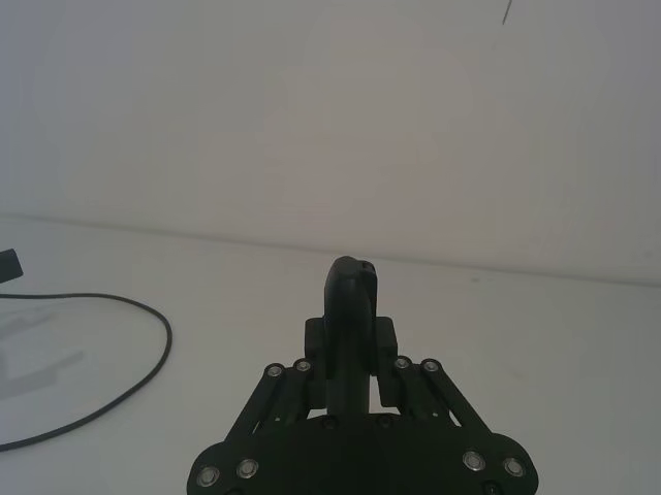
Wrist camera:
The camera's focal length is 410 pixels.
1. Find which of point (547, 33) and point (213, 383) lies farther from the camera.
point (547, 33)
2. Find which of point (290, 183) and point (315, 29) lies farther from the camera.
point (290, 183)
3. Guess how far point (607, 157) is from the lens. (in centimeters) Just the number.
45.7
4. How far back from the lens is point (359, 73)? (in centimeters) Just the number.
47.3
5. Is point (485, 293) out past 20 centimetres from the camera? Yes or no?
Yes
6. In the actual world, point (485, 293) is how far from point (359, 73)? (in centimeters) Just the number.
29.8
